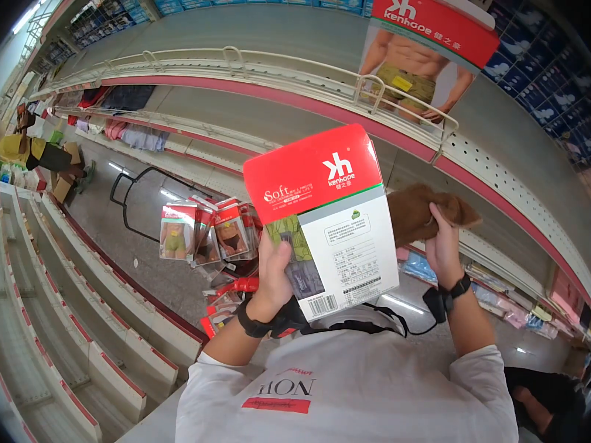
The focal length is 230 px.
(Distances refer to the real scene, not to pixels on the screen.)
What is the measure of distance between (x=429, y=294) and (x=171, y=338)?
1468 mm

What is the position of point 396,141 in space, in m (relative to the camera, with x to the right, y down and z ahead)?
(0.154, -0.123, 0.309)

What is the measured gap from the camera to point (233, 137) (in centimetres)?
65.1

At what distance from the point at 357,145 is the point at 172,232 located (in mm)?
730

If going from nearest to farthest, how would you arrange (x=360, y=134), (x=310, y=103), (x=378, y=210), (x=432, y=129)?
(x=360, y=134) → (x=378, y=210) → (x=432, y=129) → (x=310, y=103)

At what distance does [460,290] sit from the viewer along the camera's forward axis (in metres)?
0.30

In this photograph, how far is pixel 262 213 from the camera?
22.2 centimetres

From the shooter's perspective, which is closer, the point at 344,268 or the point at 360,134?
the point at 360,134

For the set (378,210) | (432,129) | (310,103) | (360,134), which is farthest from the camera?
(310,103)

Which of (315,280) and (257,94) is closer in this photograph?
(315,280)

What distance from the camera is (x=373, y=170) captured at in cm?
21.6

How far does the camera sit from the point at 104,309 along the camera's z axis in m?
0.94

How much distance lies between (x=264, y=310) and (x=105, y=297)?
5.417 feet

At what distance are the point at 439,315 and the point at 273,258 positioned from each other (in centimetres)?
31.6

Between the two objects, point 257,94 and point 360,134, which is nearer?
point 360,134

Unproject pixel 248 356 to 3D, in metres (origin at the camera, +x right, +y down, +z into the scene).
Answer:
(-0.079, 0.225, 0.328)

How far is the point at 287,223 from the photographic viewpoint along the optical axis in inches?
9.07

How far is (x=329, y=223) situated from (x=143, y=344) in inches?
51.04

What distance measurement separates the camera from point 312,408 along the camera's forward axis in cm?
17.8

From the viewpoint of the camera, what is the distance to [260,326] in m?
0.29

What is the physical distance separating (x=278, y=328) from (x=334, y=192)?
237 mm

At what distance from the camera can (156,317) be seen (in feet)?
3.95

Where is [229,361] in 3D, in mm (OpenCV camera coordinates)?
(-109, 229, 312)
